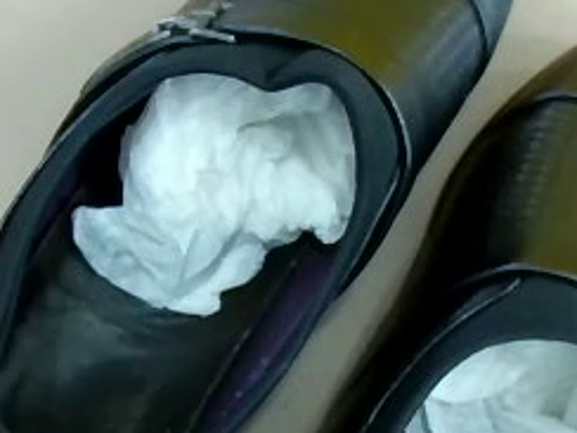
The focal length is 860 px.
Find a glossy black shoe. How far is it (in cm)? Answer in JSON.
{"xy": [74, 401], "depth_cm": 21.5}
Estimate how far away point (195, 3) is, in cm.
24.0
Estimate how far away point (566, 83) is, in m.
0.258
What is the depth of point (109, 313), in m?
0.224
